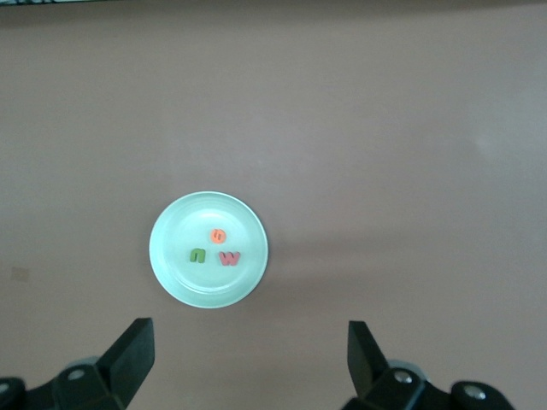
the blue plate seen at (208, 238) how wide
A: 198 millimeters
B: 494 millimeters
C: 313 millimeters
A: 198 millimeters

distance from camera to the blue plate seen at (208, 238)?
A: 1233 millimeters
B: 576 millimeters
B: 576 millimeters

